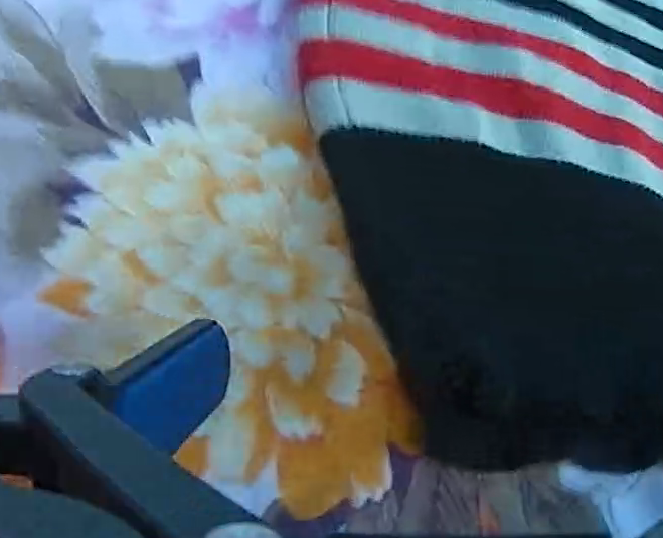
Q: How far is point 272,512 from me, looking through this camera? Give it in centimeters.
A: 15.4
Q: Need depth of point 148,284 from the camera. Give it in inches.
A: 6.9
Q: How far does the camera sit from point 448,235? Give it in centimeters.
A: 19.8
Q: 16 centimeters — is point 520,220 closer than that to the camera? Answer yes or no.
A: no
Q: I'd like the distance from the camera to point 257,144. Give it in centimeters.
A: 20.9
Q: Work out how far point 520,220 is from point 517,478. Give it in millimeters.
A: 76
